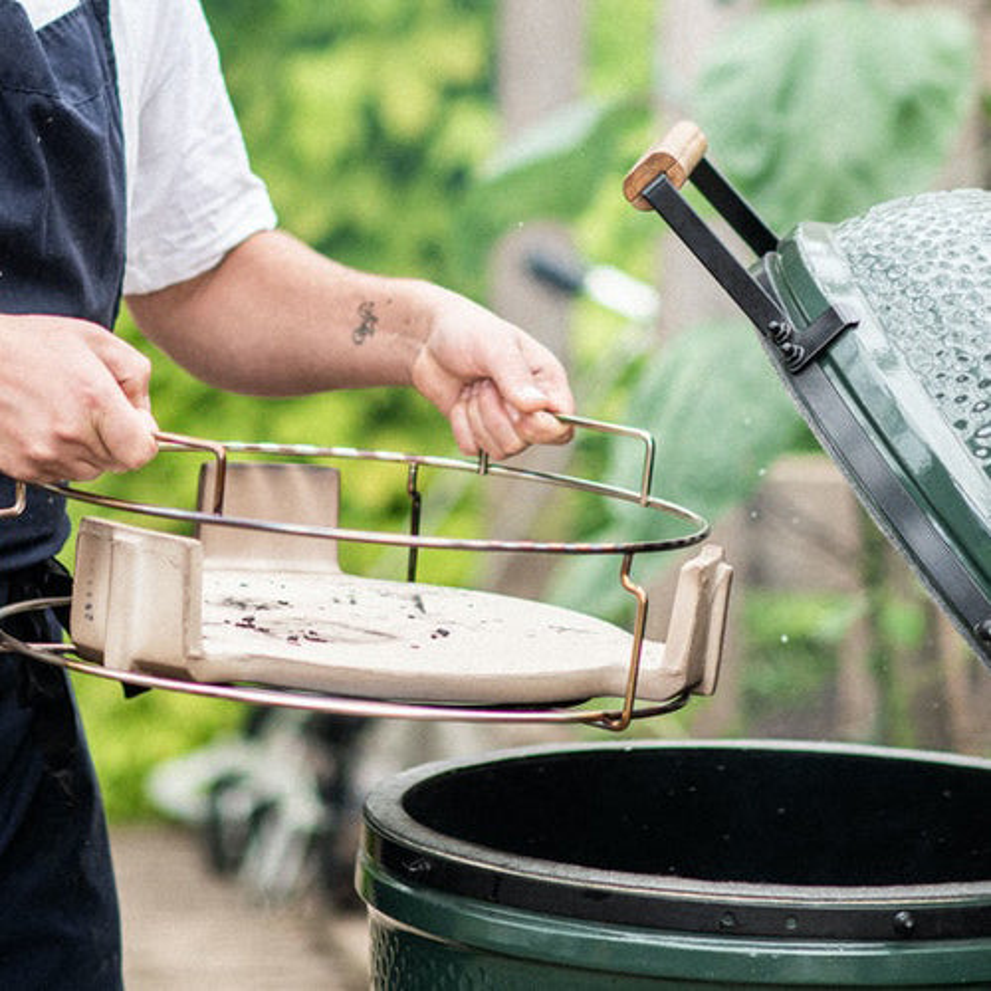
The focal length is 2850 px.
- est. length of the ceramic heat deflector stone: 1.3 ft
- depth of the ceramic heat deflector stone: 6.3 ft
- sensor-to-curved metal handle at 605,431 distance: 6.6 ft
